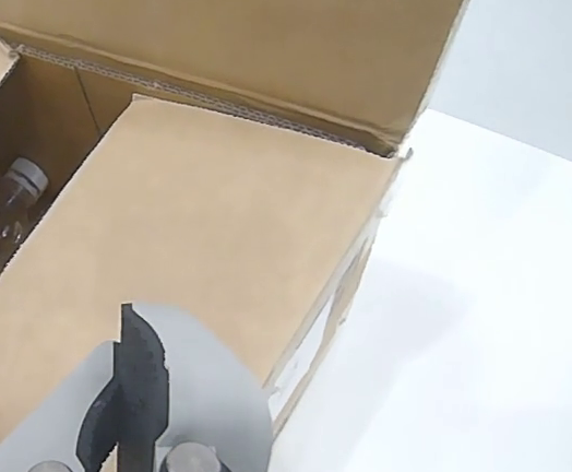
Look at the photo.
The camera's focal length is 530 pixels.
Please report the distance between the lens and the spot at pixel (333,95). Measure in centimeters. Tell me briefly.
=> Somewhere near 21.9 centimeters.
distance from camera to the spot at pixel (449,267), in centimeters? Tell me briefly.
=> The camera is 37.1 centimeters from the spot at pixel (449,267).
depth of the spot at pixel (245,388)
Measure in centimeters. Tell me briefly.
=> Depth: 9.4 centimeters.
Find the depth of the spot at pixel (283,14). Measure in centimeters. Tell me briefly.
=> I'd estimate 21.6 centimeters.
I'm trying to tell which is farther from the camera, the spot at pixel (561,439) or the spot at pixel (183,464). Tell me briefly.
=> Probably the spot at pixel (561,439).
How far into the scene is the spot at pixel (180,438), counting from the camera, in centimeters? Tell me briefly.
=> Depth: 8.5 centimeters.
